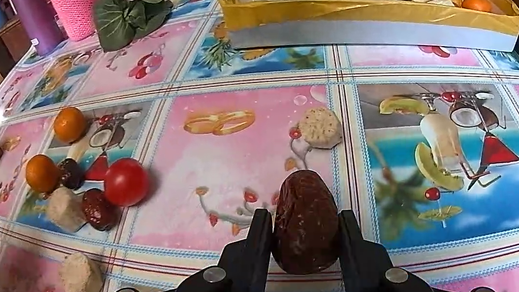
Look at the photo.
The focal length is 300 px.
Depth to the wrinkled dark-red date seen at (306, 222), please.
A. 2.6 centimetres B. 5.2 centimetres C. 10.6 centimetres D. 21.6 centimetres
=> C
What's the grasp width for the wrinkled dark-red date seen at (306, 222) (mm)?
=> 25 millimetres
